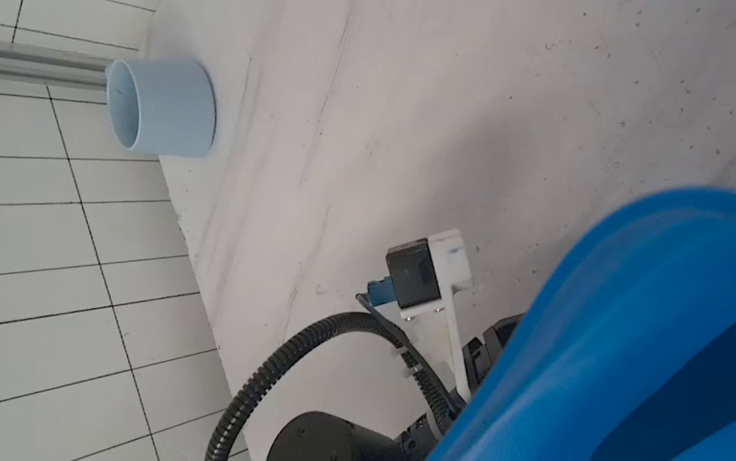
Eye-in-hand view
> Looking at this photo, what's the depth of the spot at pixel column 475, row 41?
Close to 404 mm.
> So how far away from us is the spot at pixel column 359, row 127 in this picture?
The camera is 504 mm from the spot at pixel column 359, row 127.
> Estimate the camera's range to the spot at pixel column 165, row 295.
Estimated at 762 mm.
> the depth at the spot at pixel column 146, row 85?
631 mm or so.
